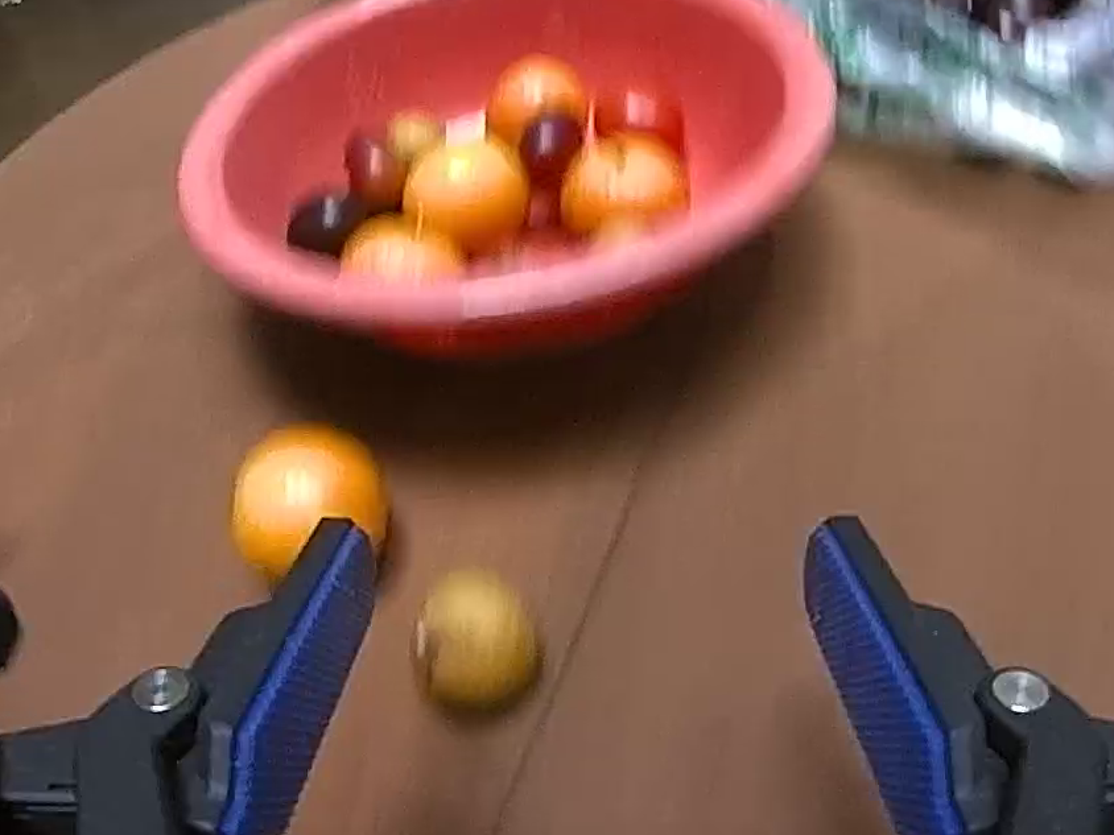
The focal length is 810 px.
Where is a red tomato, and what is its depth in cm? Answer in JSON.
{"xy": [652, 112], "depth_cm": 26.1}
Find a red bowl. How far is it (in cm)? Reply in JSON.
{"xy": [689, 29], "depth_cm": 26.9}
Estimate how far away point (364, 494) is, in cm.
17.3
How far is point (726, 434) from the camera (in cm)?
20.4
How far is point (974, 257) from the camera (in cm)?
23.9
